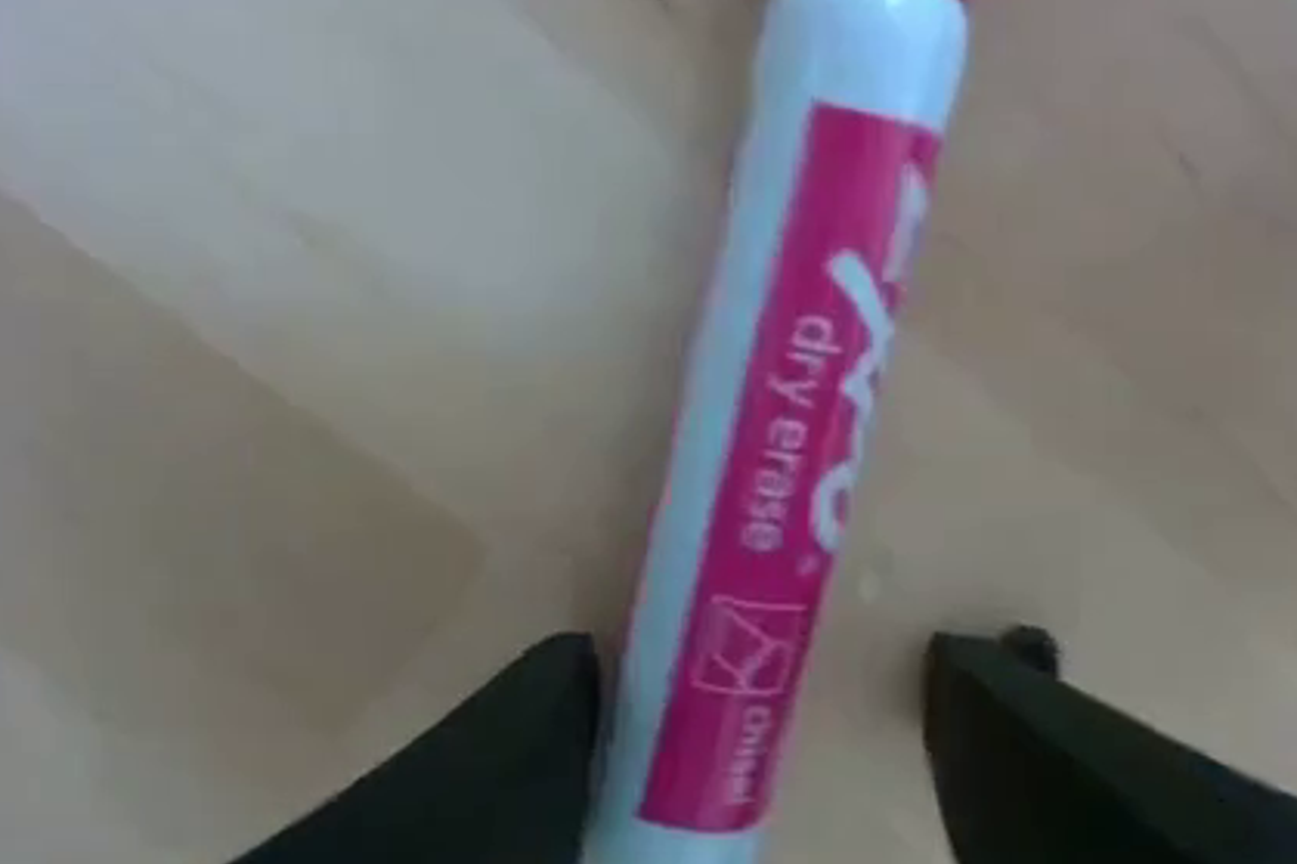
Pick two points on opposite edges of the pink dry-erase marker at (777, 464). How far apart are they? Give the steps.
True span ≈ 1.7 cm
Opposite edges: (675, 441), (853, 482)
Apparent span = √((853 − 675)² + (482 − 441)²) = 183 px
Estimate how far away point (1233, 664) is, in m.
0.103
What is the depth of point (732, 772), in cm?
9.6
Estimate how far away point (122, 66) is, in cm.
9.0
